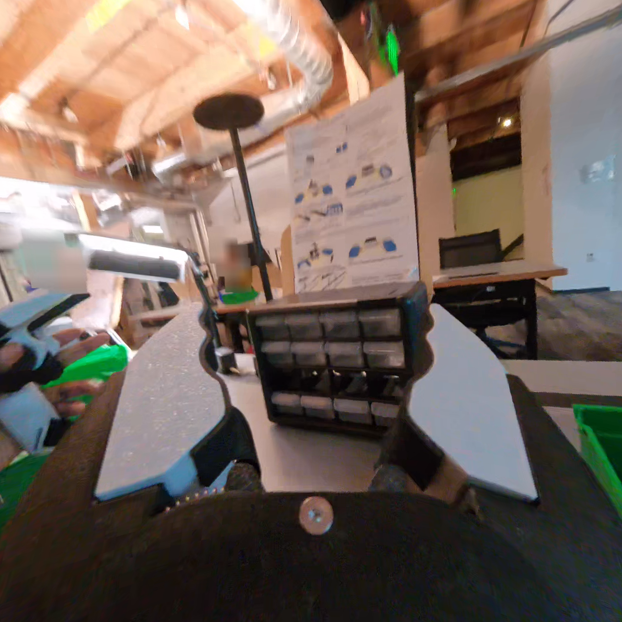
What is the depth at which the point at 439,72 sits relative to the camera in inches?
168.72

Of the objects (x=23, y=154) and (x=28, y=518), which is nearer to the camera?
(x=28, y=518)

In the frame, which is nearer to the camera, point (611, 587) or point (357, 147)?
point (611, 587)

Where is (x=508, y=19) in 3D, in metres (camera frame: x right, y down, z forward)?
(2.438, -3.560, 3.554)

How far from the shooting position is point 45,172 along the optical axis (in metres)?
4.054

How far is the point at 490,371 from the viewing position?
85 mm

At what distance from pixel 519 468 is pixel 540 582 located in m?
0.023

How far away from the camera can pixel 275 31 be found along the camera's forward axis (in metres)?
2.122

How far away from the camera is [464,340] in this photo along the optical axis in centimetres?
9.8

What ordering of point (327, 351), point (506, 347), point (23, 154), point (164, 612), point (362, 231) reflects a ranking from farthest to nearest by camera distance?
point (23, 154), point (506, 347), point (362, 231), point (327, 351), point (164, 612)

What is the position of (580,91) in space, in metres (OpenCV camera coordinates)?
(3.110, -2.512, 3.293)

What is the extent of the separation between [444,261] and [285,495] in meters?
2.598

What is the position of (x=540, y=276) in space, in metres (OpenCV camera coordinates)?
(1.157, -0.172, 1.418)

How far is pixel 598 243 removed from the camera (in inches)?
137.27

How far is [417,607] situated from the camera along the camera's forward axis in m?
0.039

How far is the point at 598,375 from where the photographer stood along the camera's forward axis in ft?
1.609

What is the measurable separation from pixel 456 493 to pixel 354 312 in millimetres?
334

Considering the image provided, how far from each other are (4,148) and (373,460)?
19.236ft

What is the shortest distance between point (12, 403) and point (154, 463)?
27.5 cm

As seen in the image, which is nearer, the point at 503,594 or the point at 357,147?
the point at 503,594

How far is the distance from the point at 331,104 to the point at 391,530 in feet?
17.599

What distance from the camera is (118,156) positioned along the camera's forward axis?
4.566 m

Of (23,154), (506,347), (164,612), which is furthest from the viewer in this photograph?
(23,154)
